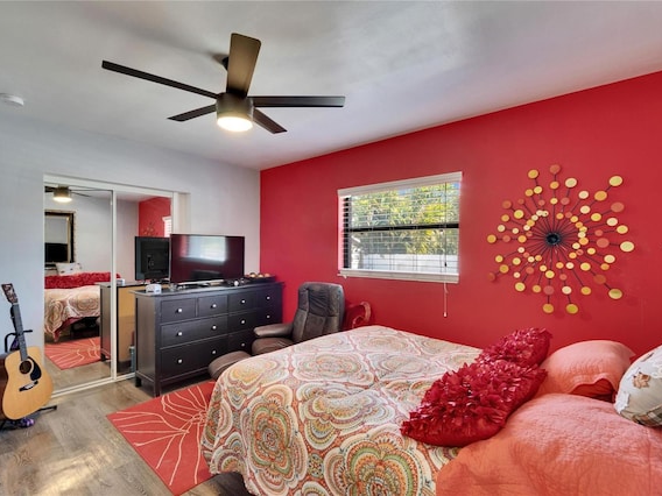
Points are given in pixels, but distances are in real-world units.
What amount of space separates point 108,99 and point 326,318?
8.92 ft

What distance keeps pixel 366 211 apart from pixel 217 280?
2.00m

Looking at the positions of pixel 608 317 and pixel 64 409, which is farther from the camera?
pixel 64 409

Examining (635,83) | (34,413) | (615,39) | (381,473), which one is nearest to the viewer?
(381,473)

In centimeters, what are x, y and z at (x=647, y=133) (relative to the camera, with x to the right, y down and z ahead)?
(206, -75, 212)

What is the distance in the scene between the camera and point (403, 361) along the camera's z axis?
2.13 m

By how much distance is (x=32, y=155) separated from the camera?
292cm

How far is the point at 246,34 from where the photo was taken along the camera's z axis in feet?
5.64

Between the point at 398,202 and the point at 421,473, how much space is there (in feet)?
8.54

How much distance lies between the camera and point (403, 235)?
334 cm

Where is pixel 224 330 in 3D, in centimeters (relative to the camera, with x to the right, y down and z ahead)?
(-122, 94, 373)

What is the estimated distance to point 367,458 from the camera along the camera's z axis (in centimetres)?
125

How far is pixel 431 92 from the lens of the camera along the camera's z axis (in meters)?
2.37

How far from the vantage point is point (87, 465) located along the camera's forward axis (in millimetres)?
2143

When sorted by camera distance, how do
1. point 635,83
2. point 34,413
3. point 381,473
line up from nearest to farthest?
point 381,473 < point 635,83 < point 34,413

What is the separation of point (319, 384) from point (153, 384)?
7.58ft

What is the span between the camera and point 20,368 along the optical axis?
2601 mm

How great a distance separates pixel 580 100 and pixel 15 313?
4.63m

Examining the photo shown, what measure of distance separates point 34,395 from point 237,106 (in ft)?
9.36

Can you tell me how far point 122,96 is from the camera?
8.00ft

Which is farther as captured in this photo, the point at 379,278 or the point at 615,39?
the point at 379,278

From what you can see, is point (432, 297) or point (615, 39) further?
point (432, 297)

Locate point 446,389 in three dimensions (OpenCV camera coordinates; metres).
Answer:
(0.46, 0.56, 1.29)
